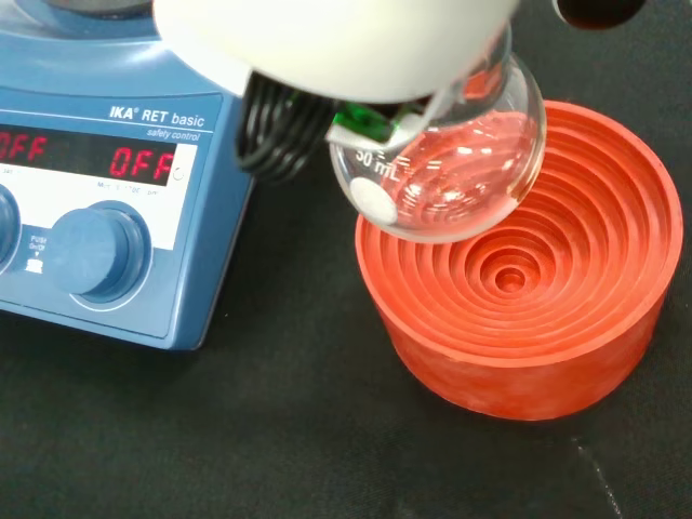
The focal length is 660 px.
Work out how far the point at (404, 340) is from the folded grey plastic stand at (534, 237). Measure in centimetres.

Not in frame

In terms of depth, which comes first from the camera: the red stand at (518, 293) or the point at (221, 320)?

The red stand at (518, 293)

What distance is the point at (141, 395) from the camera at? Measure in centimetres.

25.0 cm

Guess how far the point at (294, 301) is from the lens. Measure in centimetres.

25.6 cm

